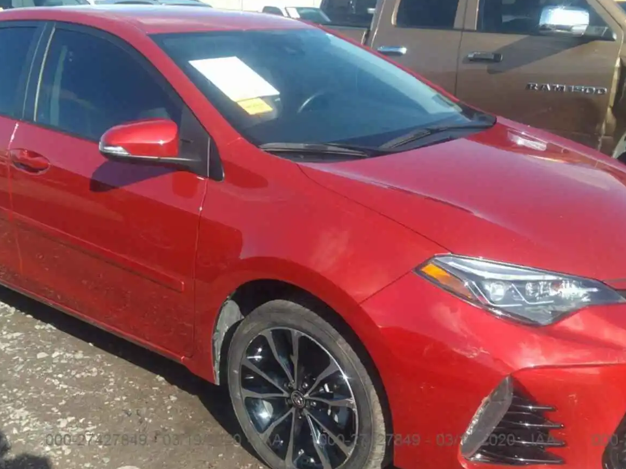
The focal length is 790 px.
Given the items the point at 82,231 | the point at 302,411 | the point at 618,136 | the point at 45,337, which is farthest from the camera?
the point at 618,136

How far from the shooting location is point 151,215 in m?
3.04

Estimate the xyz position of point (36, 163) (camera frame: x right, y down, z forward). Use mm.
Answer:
(-1212, -313, 3463)

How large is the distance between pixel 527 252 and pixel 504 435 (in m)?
0.56

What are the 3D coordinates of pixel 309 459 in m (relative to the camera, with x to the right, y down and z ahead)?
(-0.01, 0.81, 2.82)

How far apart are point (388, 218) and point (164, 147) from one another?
90cm

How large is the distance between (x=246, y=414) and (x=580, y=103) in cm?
362

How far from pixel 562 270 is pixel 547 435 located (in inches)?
19.7

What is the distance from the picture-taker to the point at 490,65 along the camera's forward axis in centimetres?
582

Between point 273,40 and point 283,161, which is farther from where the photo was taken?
point 273,40

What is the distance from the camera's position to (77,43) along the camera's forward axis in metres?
3.53

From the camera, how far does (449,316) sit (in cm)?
234

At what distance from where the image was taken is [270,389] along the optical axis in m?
2.91

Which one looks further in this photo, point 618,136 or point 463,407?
point 618,136

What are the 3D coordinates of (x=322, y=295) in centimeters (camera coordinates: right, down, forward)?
(3, 20, 254)

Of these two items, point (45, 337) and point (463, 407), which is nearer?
point (463, 407)

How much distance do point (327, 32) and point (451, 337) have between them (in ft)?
7.41

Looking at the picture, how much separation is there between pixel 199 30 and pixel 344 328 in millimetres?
1628

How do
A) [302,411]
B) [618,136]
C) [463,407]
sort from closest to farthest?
[463,407]
[302,411]
[618,136]

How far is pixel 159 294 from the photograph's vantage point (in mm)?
3127

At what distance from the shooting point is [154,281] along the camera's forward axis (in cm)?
312

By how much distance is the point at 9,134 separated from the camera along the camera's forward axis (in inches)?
143

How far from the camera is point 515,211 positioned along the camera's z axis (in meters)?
2.61
